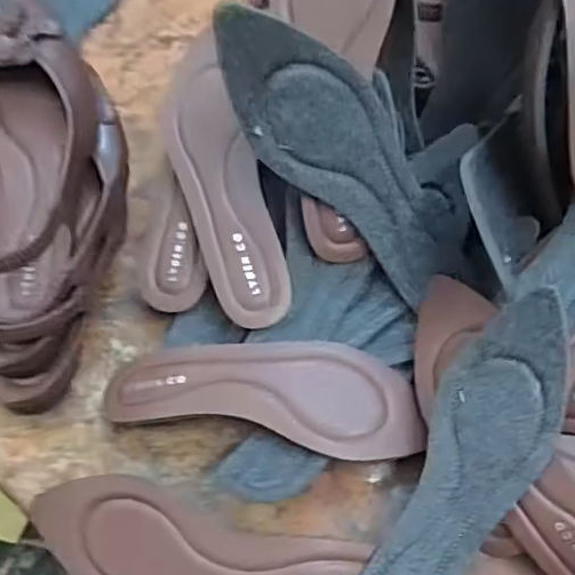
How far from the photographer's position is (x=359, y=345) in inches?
18.57

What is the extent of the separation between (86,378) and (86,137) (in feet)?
0.590

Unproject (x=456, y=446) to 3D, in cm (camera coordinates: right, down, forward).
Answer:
(11.2, 10.5, 40.4)

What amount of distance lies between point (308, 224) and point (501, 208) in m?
0.142

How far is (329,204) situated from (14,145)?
0.247 meters

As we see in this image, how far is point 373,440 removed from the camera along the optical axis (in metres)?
0.443

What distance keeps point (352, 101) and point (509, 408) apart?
0.743ft

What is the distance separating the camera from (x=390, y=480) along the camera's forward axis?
0.448 metres

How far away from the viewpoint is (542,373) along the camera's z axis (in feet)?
1.283

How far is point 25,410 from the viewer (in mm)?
491

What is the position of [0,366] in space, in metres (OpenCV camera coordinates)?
(-0.202, 0.062, 0.483)

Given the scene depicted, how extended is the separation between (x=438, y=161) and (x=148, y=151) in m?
0.278

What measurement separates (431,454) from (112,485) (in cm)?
21.2

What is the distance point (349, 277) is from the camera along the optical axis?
49.9 cm

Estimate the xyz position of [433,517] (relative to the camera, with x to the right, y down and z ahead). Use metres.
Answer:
(0.096, 0.151, 0.395)

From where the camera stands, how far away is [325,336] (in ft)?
1.573

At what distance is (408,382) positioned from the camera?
0.457 metres

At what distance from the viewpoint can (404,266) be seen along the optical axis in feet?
1.579
